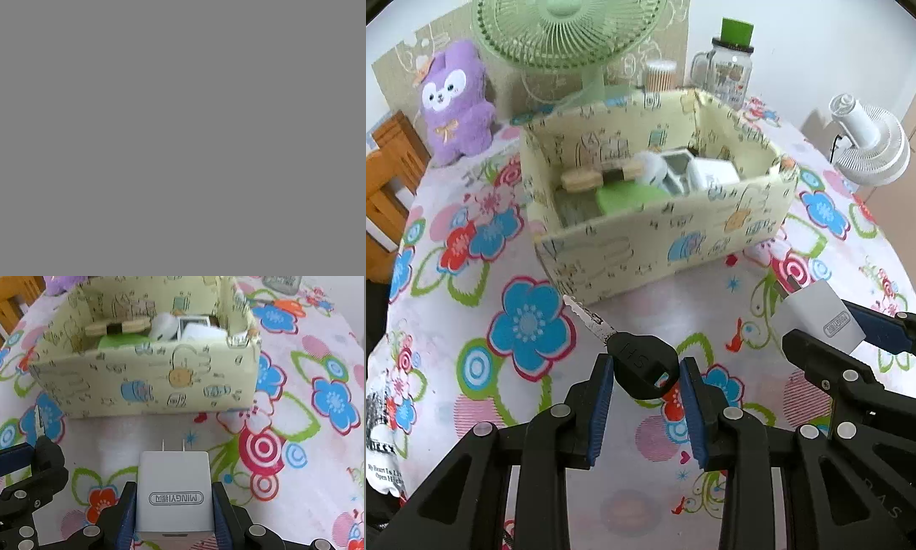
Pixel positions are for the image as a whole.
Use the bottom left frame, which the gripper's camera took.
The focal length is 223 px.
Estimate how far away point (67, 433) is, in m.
0.233
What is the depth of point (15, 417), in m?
0.252
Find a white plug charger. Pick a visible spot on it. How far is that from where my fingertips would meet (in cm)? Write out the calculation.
Where the fingertips would meet: pixel (175, 493), depth ≈ 12.9 cm
White plug charger: pixel (173, 492), depth ≈ 10.6 cm
Ahead = object depth - fingertip depth = 10.6 - 12.9 = -2.3 cm
Right of the fingertips ≈ -0.1 cm
Down from the fingertips ≈ -0.7 cm
Distance = sqrt(ahead^2 + right^2 + down^2) = sqrt((-2.3)^2 + (-0.1)^2 + (-0.7)^2) = 2.4 cm
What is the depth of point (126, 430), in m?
0.229
